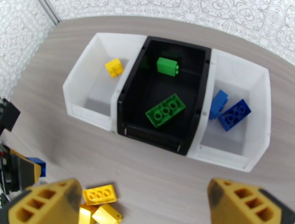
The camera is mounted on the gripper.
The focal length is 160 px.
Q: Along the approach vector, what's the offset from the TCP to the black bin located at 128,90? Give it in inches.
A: In the pointing direction, the distance still to close between the jaws and the black bin located at 128,90 is 6.5 inches.
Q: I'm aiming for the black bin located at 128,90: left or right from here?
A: The lateral correction needed for the black bin located at 128,90 is to the left.
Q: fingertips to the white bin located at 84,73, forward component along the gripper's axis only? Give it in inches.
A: The forward offset of the white bin located at 84,73 from the gripper's fingertips along the approach axis is 9.4 inches.
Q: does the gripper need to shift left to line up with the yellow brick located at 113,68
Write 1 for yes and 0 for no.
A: 1
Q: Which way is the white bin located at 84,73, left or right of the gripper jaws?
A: Relative to the end effector, the white bin located at 84,73 falls on the left.
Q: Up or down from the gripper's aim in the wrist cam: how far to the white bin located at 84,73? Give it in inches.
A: Viewed through the wrist-mounted camera, the white bin located at 84,73 is displaced vertically from the gripper's boresight by 0.9 inches up.
